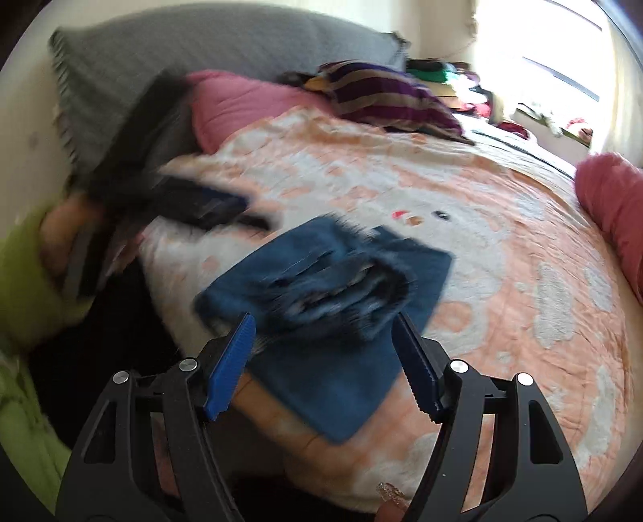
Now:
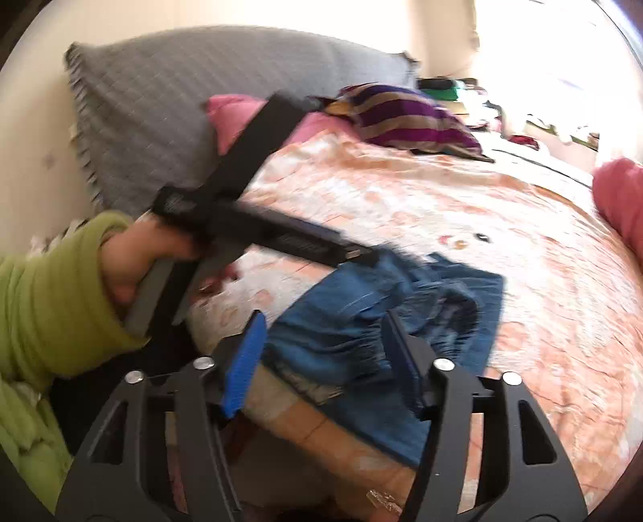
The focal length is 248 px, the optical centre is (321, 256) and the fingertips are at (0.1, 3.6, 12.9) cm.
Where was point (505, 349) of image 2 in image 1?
[443, 329]
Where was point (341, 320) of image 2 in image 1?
[264, 284]
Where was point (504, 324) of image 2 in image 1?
[445, 302]
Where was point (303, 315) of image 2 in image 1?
[235, 280]
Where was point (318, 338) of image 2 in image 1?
[246, 300]
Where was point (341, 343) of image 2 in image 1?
[263, 305]
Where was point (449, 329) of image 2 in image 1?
[371, 299]
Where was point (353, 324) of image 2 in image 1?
[275, 287]
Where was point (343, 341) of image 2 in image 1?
[265, 303]
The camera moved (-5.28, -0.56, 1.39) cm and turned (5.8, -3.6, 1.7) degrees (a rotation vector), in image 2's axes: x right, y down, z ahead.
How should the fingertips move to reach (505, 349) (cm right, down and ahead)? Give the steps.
Same point in image 1: (443, 329)
Lens distortion: too large to triangulate
Depth by eye ~ 19.4 cm
Right of the camera ~ 19.5 cm
Down from the camera ~ 9.9 cm
Offset = (right, down, depth) - fingertips = (19.5, 9.9, 19.4) - (0.1, 3.6, 12.9) = (19.4, 6.3, 6.5) cm
If I closed now, would that point be between the fingertips? no
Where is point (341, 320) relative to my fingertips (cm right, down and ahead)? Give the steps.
Same point in image 1: (264, 284)
Lens distortion: small
With the camera's turn undone = (264, 284) rotated by (-5.8, 3.6, -1.7) degrees = (281, 311)
Shift in x = 281 - 341 = -60 px
Pixels from centre = 281 - 321 = -40 px
Depth = (focal length * move right - pixels from centre * move ahead) / shift = (248 * (-5.28) - (-40) * 1.39) / (-60) = (-1309.44 - (-55.6)) / (-60) = -1253.84 / (-60) = 20.9 cm
Right of the camera ~ 1.8 cm
Down from the camera ~ 5.5 cm
Offset = (right, down, depth) - fingertips = (1.8, 5.5, 20.9) - (0.1, 3.6, 12.9) = (1.7, 1.9, 8.0) cm
If I closed now, would that point be between the fingertips? no
